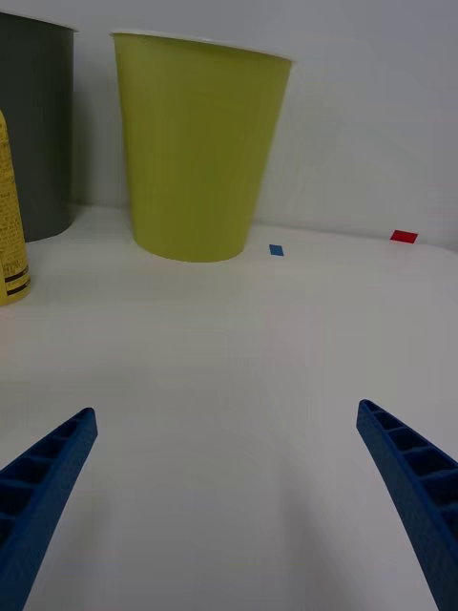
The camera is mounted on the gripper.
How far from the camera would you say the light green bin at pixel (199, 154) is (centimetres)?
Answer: 39.7cm
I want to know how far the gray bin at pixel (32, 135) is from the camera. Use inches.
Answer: 15.7in
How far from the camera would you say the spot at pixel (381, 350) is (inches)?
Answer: 14.2in
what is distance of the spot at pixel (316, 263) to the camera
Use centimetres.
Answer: 52.1cm
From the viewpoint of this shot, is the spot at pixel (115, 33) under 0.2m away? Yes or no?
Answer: No
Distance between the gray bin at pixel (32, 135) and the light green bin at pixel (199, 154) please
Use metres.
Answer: 0.181m
